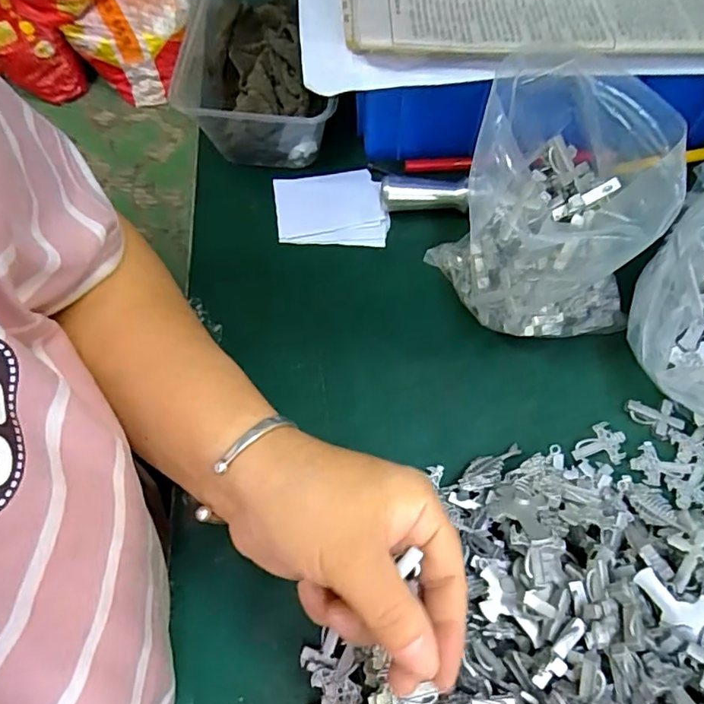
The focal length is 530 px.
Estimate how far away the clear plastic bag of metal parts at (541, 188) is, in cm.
30.6
